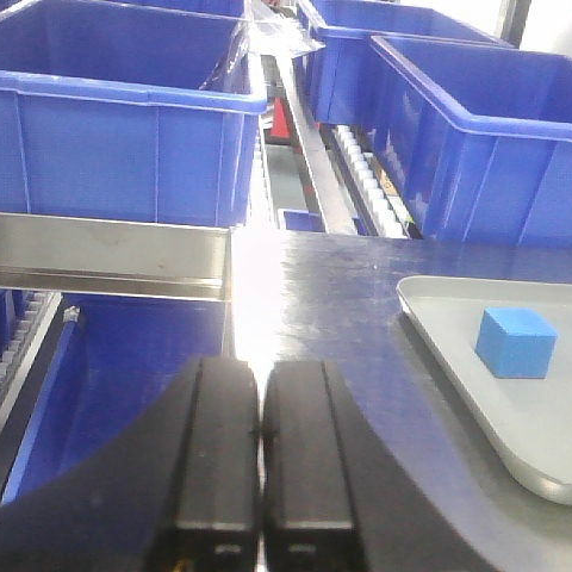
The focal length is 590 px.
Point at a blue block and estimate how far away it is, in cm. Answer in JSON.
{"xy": [517, 341], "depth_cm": 38.3}
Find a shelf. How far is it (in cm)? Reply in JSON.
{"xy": [60, 244], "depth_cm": 63.7}
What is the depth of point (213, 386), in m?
0.113
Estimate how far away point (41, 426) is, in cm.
89.8
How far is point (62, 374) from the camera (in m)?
1.016
